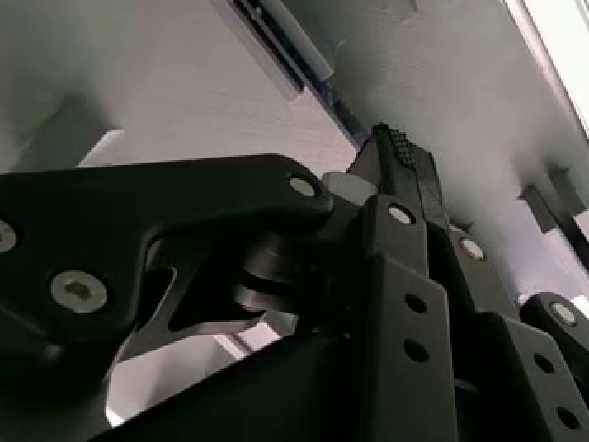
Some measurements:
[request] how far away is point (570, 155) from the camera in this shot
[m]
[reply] 0.200
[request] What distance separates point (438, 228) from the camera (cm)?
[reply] 13.2
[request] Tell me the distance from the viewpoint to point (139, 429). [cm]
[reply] 6.8
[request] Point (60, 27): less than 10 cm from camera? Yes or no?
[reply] No
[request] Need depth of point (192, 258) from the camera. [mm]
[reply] 104
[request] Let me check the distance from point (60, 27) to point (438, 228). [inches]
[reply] 5.0
